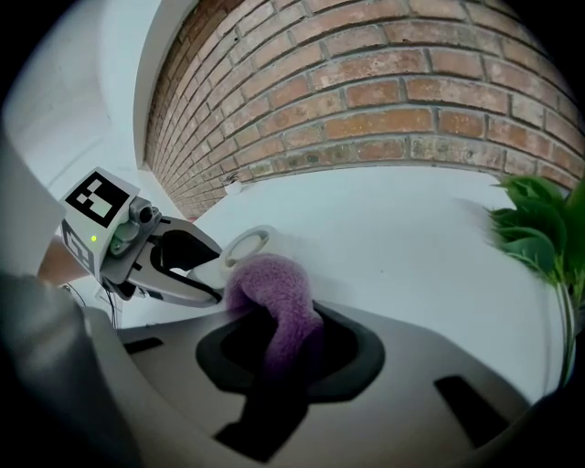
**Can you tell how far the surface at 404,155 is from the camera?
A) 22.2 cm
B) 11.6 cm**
A) 22.2 cm

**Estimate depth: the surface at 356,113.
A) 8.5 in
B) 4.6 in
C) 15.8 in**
A) 8.5 in

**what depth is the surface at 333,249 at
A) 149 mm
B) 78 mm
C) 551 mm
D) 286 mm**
A) 149 mm

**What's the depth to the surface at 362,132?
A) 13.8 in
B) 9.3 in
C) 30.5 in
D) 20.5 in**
B) 9.3 in

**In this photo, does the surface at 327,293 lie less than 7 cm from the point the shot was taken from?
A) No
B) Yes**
A) No

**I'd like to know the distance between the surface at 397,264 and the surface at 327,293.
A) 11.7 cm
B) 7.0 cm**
B) 7.0 cm

